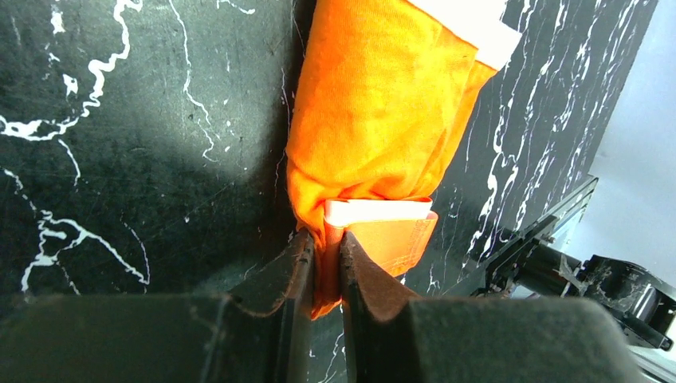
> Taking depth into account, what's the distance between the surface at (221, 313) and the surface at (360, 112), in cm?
approx. 9.9 cm
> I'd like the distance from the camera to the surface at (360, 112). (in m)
approx. 0.123 m
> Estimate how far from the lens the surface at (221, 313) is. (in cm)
approx. 3.6 cm
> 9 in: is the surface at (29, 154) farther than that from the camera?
no
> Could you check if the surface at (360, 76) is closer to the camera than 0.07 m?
no
